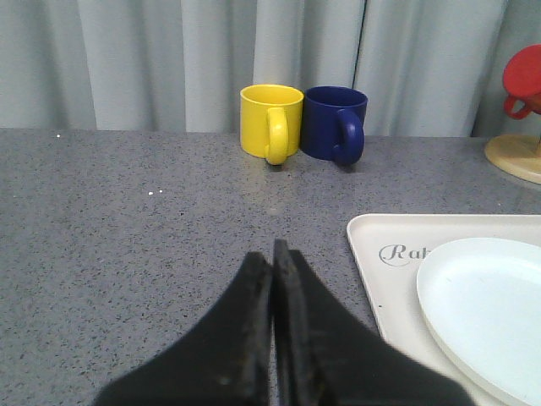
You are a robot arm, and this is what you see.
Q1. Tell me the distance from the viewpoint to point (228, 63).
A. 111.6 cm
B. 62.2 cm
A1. B

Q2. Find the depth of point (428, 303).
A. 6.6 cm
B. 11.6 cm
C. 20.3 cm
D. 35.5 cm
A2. D

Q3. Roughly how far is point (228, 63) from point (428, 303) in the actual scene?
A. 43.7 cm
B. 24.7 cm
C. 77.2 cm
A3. A

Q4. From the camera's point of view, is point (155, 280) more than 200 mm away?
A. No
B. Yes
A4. B

